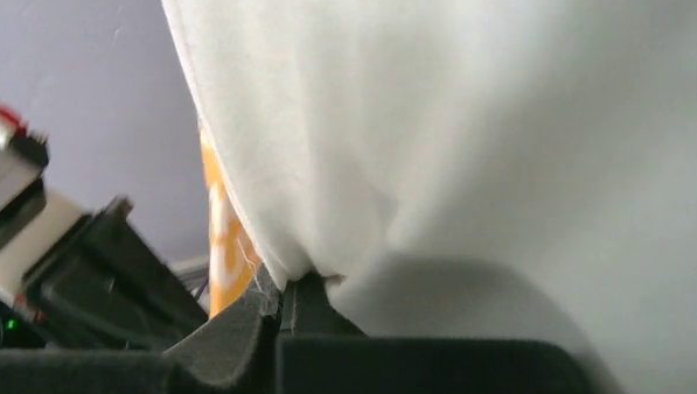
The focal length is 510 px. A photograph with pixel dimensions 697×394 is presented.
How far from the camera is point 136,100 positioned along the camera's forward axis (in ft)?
2.330

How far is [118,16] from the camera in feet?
2.057

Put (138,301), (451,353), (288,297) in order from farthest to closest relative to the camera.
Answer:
1. (138,301)
2. (288,297)
3. (451,353)

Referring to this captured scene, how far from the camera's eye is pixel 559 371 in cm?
3.5

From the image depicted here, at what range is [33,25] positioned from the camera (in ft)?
1.925

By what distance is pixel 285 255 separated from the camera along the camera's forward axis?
0.122 metres

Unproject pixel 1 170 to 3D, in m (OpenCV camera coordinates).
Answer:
(-0.154, -0.012, 0.213)

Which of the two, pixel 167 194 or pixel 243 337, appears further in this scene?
pixel 167 194

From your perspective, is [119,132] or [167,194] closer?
[119,132]

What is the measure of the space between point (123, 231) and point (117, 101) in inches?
19.92

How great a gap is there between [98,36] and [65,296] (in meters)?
0.506

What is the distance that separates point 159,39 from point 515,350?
0.724m

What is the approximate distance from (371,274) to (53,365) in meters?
0.081

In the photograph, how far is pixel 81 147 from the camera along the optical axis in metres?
0.716

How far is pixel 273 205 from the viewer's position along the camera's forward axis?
122 mm

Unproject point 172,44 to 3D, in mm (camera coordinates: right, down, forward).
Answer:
(-242, -209, 681)

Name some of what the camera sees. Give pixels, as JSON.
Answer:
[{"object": "pillow", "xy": [520, 153]}]

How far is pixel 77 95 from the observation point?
665 mm
